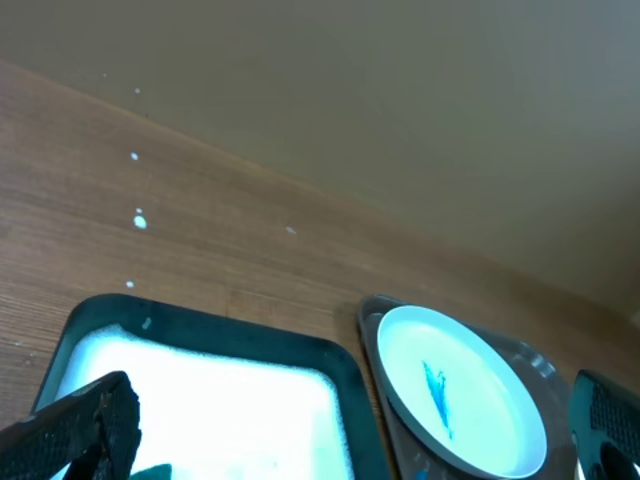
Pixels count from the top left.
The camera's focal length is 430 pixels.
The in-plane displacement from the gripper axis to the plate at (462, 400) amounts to 10 centimetres right and 24 centimetres down.
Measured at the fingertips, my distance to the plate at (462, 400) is 35 centimetres.
